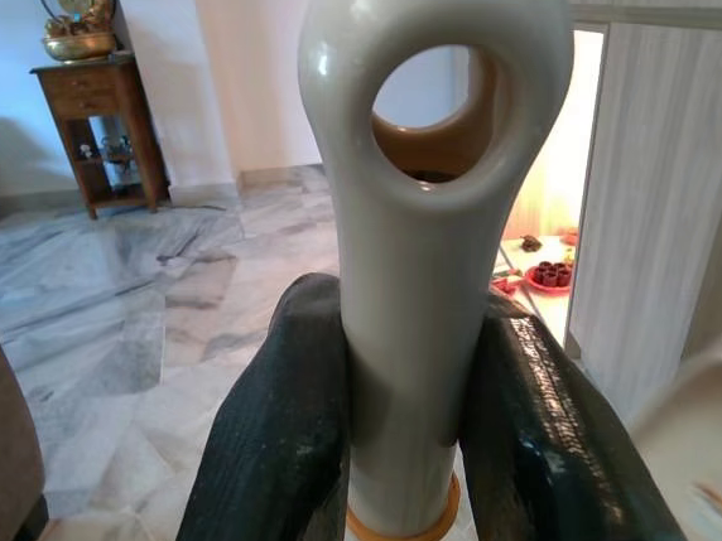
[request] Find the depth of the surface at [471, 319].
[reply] 7.0 centimeters
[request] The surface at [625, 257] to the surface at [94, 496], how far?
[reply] 112.1 centimeters
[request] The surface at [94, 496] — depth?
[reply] 102.7 centimeters
